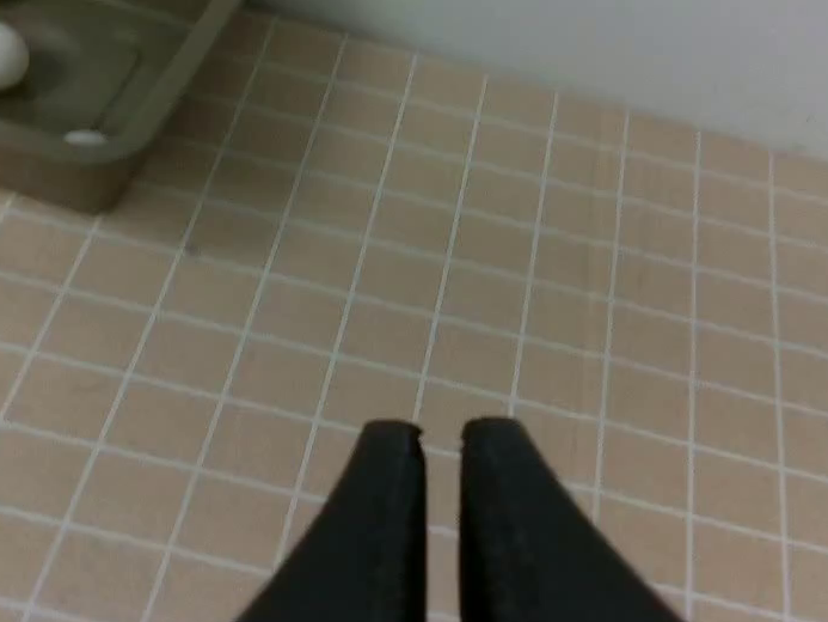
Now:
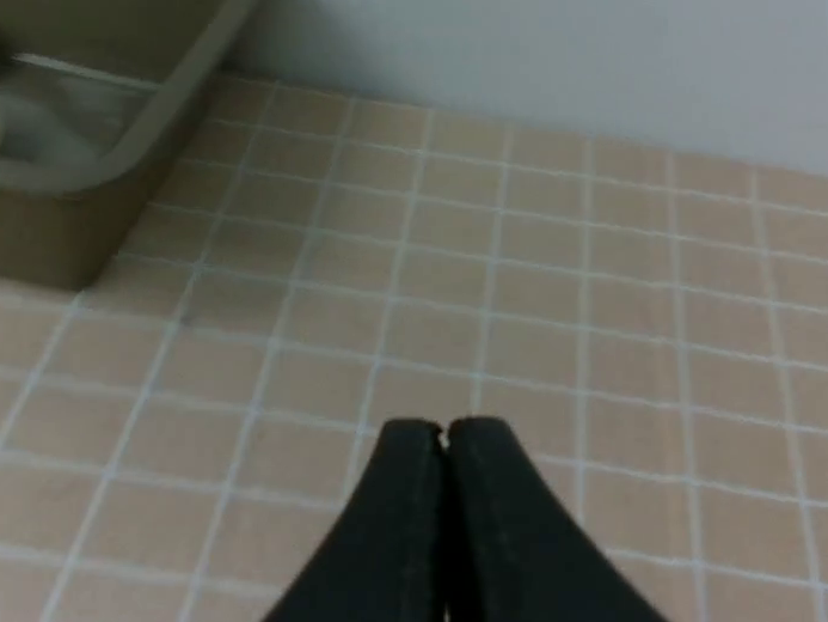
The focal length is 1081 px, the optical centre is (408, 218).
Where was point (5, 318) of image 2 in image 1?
[37, 236]
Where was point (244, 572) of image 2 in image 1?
[235, 466]
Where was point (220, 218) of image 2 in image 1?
[225, 152]
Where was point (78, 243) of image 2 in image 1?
[103, 182]
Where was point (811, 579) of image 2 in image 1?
[687, 511]
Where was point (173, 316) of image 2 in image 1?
[180, 244]
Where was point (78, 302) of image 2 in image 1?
[98, 224]
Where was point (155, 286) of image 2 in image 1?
[167, 214]
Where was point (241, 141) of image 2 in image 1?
[248, 75]
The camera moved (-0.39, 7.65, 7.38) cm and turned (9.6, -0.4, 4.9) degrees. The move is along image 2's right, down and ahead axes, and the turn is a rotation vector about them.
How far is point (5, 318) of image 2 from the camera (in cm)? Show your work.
Match in image 1: (37, 236)
Lens distortion: small
Corrected for the turn = (37, 236) rotated by (-9.6, 0.4, -4.9) degrees = (49, 451)
Parallax in y = 451 - 318 = 133 px
Pixels from centre = 451 - 218 = 233 px
Depth = (focal length * move down - pixels from centre * move ahead) / parallax = (1081 * 7.65 - 233 * 7.38) / 133 = (8269.65 - 1719.54) / 133 = 6550.11 / 133 = 49.2 cm
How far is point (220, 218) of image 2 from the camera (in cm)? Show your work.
Match in image 1: (225, 152)
Lens distortion: small
Corrected for the turn = (225, 152) rotated by (-9.6, 0.4, -4.9) degrees = (235, 349)
Parallax in y = 349 - 218 = 131 px
Pixels from centre = 349 - 218 = 131 px
Depth = (focal length * move down - pixels from centre * move ahead) / parallax = (1081 * 7.65 - 131 * 7.38) / 131 = (8269.65 - 966.78) / 131 = 7302.87 / 131 = 55.7 cm
